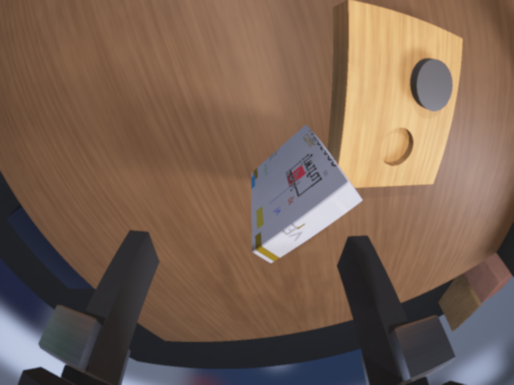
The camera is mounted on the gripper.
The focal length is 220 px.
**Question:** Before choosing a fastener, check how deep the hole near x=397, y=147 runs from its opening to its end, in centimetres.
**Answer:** 0.8

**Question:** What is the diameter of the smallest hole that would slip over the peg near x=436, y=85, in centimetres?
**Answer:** 4.8

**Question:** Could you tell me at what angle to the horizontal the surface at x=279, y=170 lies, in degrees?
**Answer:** 90

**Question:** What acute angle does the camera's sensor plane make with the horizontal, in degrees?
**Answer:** 34

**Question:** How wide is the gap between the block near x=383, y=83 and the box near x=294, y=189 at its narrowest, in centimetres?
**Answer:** 1.1

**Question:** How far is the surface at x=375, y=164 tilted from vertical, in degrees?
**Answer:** 90

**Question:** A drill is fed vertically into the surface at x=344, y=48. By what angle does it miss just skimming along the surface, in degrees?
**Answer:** 1

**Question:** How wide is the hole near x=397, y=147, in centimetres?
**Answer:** 4.0

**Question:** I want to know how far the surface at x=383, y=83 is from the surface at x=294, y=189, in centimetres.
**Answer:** 11.5

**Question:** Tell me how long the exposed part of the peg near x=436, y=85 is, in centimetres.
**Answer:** 1.0

